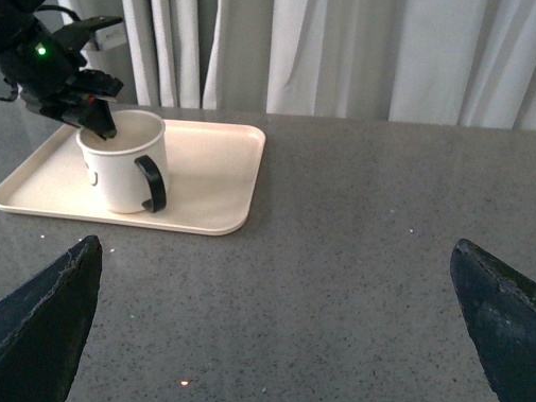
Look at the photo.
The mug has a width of 83 millimeters.
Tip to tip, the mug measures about 125 millimeters.
